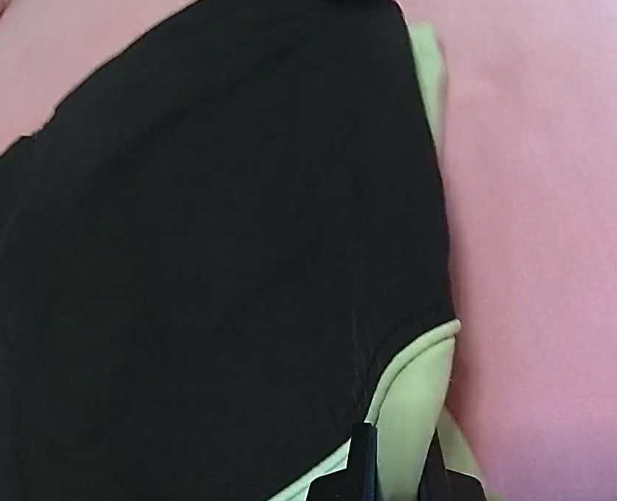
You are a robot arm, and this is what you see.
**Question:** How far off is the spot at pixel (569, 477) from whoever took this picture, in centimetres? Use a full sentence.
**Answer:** The spot at pixel (569, 477) appears at a camera distance of 12.0 cm.

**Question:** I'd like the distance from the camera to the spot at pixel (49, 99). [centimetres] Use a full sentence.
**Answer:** In this image, the depth of the spot at pixel (49, 99) is roughly 41.6 cm.

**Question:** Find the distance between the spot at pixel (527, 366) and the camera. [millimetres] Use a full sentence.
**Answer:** From the viewpoint of this photo, the spot at pixel (527, 366) is 141 mm away.

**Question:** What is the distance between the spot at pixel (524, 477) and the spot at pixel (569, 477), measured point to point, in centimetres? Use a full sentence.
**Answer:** The segment joining the spot at pixel (524, 477) and the spot at pixel (569, 477) has a length of 1.6 cm.

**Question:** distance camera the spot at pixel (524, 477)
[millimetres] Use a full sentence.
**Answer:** Looking through the camera, the spot at pixel (524, 477) is about 126 mm away.

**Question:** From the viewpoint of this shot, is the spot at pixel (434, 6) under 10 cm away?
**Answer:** no

